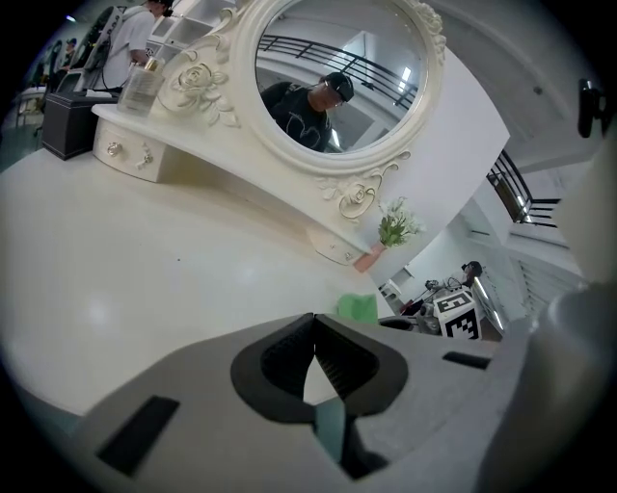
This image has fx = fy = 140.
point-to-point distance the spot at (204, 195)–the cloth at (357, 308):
37 centimetres
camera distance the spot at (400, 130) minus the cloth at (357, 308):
9 centimetres
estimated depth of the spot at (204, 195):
25 centimetres
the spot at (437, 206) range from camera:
57 centimetres
